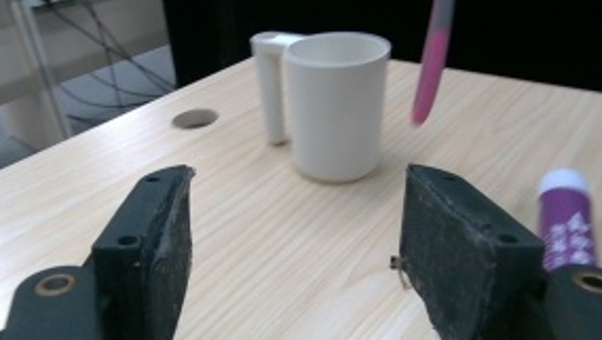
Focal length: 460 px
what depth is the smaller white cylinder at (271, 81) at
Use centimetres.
37.9 cm
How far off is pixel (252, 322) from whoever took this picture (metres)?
0.250 m
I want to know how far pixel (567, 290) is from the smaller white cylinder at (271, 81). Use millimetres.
331 mm
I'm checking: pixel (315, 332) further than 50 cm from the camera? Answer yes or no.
No
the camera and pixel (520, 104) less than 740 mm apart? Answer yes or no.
Yes
